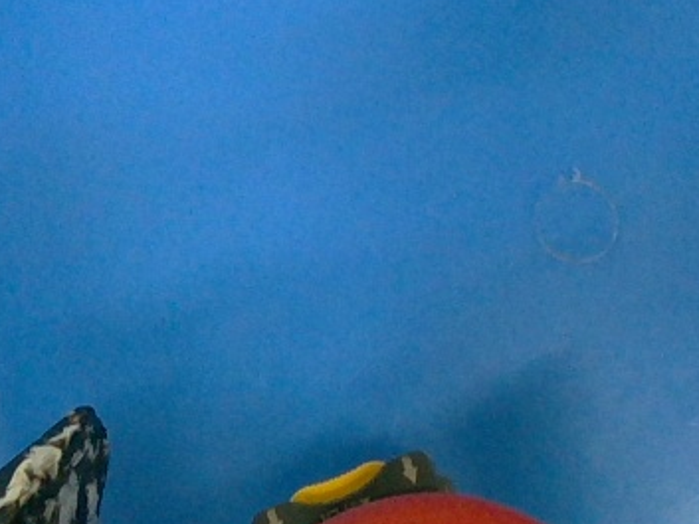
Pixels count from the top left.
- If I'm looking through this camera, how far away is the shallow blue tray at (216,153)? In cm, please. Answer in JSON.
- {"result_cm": 14.7}
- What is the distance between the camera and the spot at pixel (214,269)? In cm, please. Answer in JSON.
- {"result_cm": 14.2}
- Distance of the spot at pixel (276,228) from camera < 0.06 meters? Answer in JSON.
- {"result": false}
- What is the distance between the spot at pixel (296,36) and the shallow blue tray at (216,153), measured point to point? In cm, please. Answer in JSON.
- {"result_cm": 2.8}
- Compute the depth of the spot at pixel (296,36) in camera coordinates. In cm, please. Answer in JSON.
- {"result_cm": 15.3}
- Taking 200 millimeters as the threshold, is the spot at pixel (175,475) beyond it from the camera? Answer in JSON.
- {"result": false}
